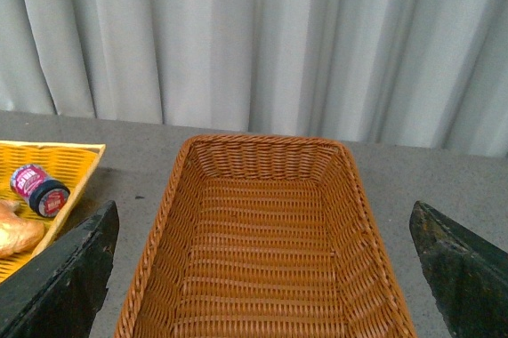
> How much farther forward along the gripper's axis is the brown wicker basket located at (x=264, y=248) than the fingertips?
220 millimetres ahead.
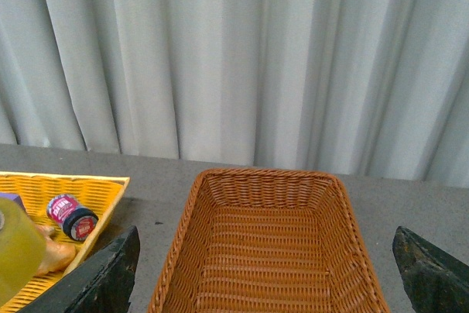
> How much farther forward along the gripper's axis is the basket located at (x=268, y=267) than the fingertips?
219 millimetres ahead.
